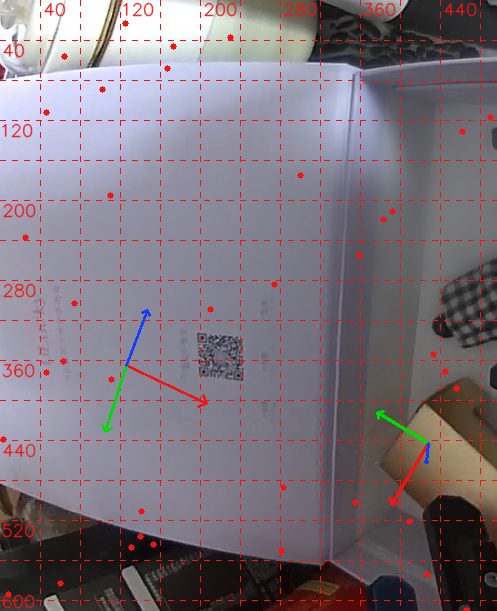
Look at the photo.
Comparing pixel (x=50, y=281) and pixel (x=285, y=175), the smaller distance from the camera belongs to pixel (x=285, y=175).
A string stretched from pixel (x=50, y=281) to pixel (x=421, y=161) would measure 16.9 centimetres.
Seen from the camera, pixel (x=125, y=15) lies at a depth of 16.8 centimetres.
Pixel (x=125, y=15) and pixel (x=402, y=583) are 24.8 centimetres apart.
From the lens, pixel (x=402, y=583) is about 15.9 centimetres away.
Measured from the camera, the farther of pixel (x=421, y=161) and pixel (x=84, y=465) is pixel (x=84, y=465).
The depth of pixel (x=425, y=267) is 20.2 centimetres.
